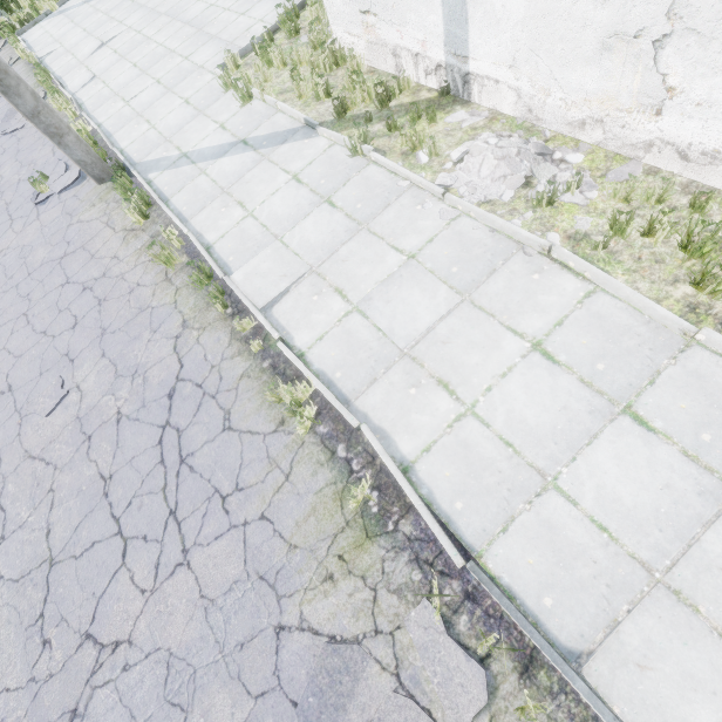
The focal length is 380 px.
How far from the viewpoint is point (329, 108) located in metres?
7.16

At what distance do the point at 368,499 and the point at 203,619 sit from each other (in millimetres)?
2091

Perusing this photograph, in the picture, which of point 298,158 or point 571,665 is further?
point 298,158

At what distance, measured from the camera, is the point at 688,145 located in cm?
419

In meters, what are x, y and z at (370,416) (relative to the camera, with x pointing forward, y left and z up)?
(4.27, -0.11, -0.63)

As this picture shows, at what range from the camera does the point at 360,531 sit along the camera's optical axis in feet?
12.4

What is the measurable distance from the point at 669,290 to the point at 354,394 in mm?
3538

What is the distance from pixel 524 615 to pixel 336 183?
6148 mm

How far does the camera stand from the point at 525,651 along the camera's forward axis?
285cm

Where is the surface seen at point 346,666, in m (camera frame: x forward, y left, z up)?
(3.31, 0.13, -2.69)

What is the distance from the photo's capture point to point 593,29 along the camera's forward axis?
4116mm

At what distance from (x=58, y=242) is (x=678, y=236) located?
420 inches

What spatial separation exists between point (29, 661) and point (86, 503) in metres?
1.66

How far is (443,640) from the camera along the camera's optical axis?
318cm

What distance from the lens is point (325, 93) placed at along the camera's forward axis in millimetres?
7247

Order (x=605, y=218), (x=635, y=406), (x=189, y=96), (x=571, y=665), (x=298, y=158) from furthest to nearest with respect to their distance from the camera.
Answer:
1. (x=189, y=96)
2. (x=298, y=158)
3. (x=605, y=218)
4. (x=635, y=406)
5. (x=571, y=665)

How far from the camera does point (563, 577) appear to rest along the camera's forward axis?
125 inches

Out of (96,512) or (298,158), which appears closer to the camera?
(96,512)

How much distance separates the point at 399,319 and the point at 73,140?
814 centimetres

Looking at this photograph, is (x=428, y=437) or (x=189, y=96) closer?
(x=428, y=437)

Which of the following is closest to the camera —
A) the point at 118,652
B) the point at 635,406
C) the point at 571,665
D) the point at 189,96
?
the point at 571,665

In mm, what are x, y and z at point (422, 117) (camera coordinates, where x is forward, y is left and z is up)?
(6264, -1028, 4062)

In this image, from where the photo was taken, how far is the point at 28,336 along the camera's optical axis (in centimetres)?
678
